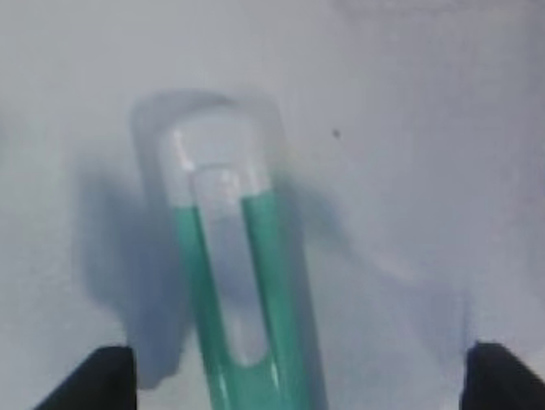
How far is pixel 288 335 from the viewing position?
0.12 m

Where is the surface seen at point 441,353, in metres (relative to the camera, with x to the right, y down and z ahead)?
(0.027, 0.024, 0.129)

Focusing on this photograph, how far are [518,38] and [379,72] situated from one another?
0.02 m

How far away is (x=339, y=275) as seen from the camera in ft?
0.41

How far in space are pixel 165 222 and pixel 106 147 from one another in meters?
0.01

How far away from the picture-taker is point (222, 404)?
126mm

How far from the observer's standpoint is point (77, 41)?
0.387 ft

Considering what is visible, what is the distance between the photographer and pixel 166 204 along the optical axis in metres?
0.12

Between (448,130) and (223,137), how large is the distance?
0.111ft

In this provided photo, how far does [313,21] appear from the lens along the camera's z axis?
11.7 cm

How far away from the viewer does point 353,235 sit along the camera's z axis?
12.4cm

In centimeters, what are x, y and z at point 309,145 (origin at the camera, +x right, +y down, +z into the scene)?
(0.6, -0.9, 12.1)

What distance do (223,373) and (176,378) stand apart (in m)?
0.01

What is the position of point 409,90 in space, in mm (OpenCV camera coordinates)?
(20, -17, 119)

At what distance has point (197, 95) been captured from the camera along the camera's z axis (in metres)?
0.12

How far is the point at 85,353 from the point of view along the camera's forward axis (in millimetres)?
130

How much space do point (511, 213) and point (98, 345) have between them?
0.225ft

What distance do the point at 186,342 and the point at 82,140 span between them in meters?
0.04
